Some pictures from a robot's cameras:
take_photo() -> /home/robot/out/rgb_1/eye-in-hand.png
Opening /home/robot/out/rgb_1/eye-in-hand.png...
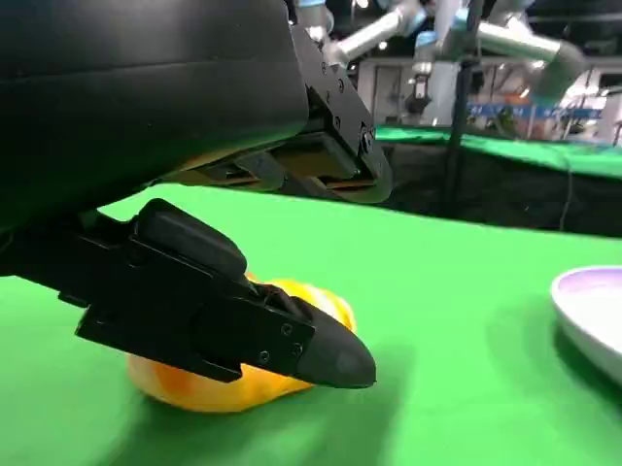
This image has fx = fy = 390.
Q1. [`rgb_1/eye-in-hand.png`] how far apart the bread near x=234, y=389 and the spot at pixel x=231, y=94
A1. approx. 11.5 cm

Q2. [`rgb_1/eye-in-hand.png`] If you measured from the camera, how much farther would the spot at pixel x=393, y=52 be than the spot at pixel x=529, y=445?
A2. approx. 416.7 cm

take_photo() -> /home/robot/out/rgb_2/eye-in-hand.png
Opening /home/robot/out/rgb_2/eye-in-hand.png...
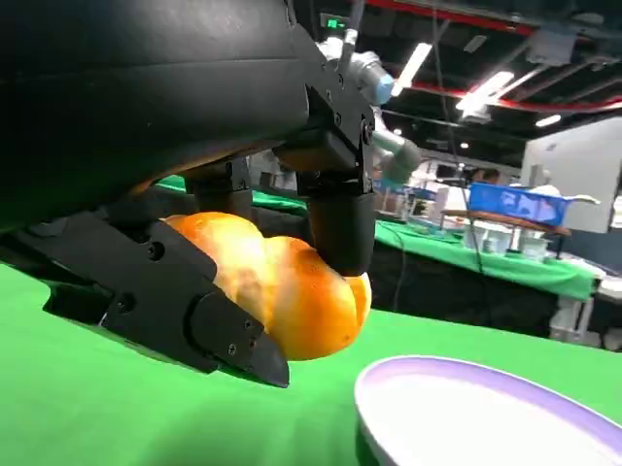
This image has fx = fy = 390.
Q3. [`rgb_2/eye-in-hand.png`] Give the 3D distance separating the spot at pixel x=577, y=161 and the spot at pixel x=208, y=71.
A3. approx. 152.4 cm

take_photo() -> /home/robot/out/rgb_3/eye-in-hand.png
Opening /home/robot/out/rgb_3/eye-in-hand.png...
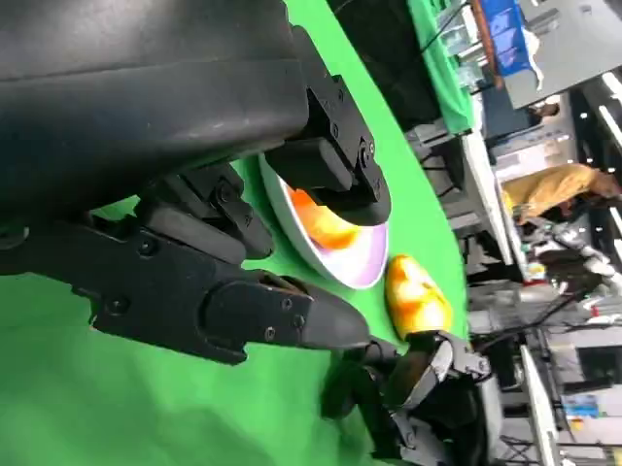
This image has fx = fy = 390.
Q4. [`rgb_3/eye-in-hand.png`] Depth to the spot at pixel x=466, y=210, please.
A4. approx. 134.9 cm

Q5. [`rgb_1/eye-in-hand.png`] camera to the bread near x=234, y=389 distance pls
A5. approx. 14.6 cm

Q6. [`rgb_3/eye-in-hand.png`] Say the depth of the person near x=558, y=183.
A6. approx. 274.5 cm

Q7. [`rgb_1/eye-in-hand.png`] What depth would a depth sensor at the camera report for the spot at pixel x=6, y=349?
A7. approx. 19.7 cm

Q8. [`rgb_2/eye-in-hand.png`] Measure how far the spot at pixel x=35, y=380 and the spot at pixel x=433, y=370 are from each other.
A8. approx. 27.9 cm

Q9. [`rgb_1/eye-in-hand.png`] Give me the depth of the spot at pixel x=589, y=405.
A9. approx. 17.0 cm

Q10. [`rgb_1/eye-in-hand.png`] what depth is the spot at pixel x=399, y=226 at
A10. approx. 48.7 cm

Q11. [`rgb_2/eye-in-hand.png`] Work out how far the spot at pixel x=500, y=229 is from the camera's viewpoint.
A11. approx. 94.0 cm

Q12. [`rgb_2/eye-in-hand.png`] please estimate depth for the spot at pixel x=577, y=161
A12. approx. 127.9 cm

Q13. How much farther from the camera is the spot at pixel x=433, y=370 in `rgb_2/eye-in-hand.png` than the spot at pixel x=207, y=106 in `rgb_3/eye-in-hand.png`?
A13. 24.3 cm

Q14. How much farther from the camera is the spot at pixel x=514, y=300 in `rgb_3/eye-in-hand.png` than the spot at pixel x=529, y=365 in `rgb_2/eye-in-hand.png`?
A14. 213.7 cm

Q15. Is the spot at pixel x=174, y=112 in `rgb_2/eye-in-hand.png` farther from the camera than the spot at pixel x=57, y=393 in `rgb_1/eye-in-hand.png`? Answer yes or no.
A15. no

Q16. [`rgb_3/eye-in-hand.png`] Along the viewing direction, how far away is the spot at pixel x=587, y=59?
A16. approx. 117.5 cm

